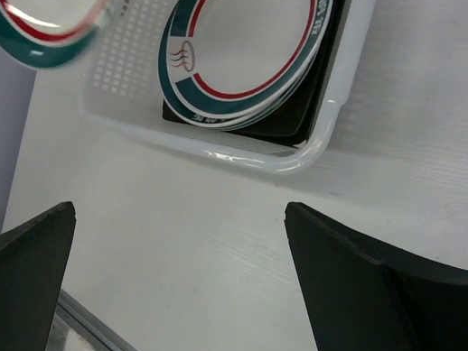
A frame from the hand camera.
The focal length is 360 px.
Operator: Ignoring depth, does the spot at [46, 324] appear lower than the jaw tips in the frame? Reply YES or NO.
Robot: YES
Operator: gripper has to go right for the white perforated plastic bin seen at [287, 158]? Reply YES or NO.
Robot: YES
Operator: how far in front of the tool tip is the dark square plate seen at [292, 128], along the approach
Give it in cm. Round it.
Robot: 16 centimeters
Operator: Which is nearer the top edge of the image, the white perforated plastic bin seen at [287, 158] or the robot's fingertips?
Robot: the white perforated plastic bin seen at [287, 158]
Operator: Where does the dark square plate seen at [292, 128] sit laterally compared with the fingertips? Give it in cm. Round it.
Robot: right 11 centimeters
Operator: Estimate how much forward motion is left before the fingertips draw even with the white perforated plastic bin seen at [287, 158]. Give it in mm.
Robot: 97 millimeters
